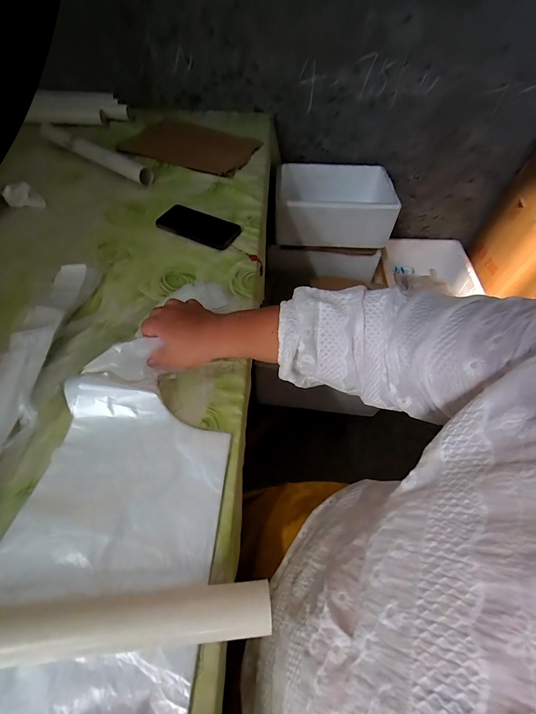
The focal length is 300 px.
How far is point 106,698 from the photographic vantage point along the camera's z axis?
10.04 inches

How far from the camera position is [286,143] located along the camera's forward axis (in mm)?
1001

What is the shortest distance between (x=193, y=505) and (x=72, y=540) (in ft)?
0.409

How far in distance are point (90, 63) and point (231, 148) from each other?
452 mm

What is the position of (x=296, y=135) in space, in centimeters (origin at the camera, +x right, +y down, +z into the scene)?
(9.2, -71.9, 97.6)

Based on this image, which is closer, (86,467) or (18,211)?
(86,467)

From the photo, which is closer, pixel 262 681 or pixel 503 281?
pixel 262 681

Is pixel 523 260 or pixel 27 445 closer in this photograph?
pixel 27 445

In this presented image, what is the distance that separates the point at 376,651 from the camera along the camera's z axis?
0.180 metres

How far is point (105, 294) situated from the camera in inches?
20.18

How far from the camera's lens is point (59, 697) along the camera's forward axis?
0.836ft

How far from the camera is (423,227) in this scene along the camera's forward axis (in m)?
1.349

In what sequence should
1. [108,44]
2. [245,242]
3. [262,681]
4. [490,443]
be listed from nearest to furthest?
[490,443]
[262,681]
[245,242]
[108,44]

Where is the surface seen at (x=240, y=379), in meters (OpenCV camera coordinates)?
(-0.039, 0.033, 0.429)

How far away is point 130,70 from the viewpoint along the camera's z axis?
83.4 cm

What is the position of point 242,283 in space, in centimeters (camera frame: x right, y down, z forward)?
(-4.5, -13.2, 53.8)

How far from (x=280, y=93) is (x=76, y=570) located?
1.140m

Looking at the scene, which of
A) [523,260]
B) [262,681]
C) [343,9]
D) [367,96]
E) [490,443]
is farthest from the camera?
[523,260]

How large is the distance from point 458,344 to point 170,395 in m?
0.347

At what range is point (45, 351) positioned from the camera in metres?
0.422

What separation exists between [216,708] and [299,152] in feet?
4.172

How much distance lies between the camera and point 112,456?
365 millimetres

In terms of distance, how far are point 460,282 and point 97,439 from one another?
1382mm
